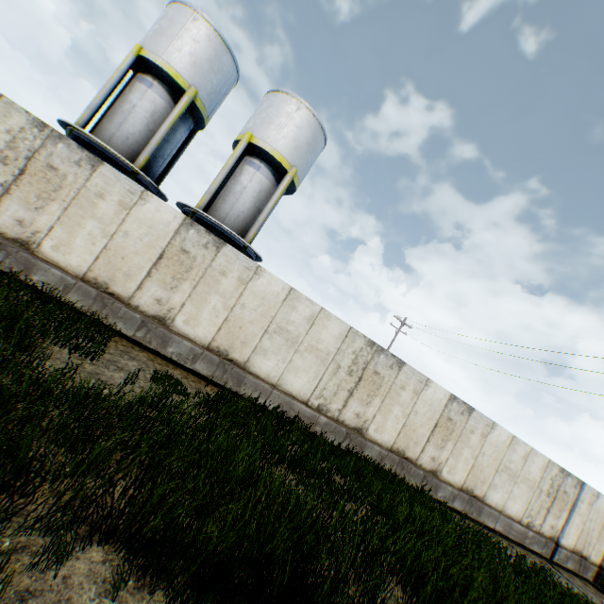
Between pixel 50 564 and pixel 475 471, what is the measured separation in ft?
44.8

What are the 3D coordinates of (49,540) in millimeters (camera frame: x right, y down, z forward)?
(-2122, 2003, 2539)

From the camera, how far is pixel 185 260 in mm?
8602

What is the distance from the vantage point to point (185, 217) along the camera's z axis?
28.1 ft

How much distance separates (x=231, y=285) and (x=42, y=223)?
490 cm

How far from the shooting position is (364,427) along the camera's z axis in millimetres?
10406

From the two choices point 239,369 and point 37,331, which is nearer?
point 37,331

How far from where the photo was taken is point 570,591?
9.22m

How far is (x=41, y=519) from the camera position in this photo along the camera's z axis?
8.04 ft

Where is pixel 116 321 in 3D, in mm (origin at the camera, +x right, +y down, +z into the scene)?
(-5013, 523, 8164)

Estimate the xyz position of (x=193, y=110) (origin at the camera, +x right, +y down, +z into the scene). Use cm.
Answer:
(-529, -936, 1480)

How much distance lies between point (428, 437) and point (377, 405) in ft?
8.52

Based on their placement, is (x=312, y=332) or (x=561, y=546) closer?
(x=312, y=332)

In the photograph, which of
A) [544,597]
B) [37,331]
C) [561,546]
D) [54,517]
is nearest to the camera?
[54,517]

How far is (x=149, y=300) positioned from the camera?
331 inches

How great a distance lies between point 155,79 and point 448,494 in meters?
21.3

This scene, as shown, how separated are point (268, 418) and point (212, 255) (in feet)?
16.0

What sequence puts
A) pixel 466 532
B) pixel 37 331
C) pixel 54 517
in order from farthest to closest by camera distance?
1. pixel 466 532
2. pixel 37 331
3. pixel 54 517

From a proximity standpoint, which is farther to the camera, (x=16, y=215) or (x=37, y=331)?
(x=16, y=215)

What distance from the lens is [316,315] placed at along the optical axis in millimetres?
9750

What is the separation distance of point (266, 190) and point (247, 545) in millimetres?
14765

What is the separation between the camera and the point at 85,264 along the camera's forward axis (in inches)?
313

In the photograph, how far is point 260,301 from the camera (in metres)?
9.23
